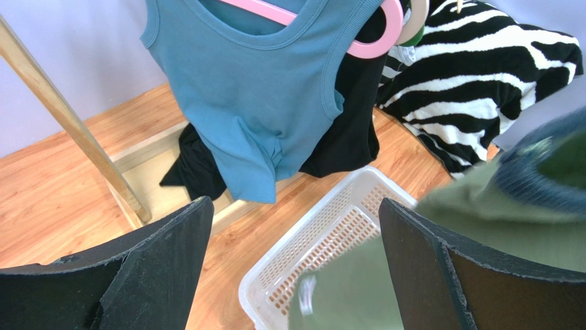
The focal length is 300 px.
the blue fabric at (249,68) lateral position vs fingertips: Left: 72 millimetres
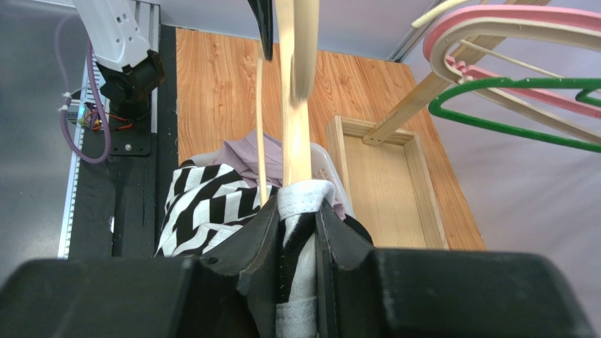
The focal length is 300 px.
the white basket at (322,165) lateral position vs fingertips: Right: 47 millimetres
